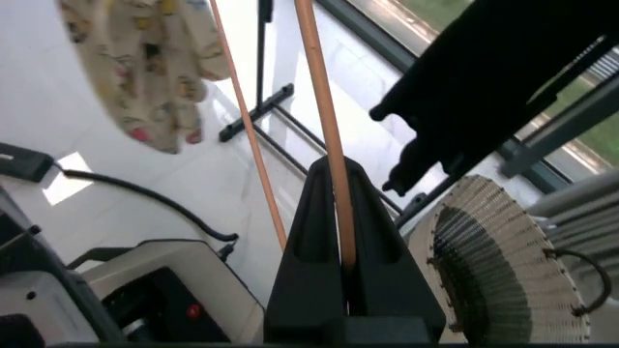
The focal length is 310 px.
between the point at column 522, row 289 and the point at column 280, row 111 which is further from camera The point at column 280, row 111, it's more distant.
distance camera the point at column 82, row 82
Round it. About 4 ft from the camera.
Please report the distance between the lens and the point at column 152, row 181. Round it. The point at column 152, row 181 sits about 4 ft away.
